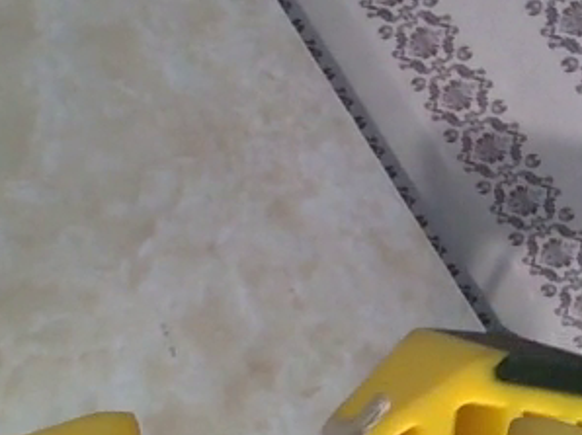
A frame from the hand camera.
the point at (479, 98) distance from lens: 71.6 centimetres
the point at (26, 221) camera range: 42.9 centimetres
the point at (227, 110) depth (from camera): 59.3 centimetres
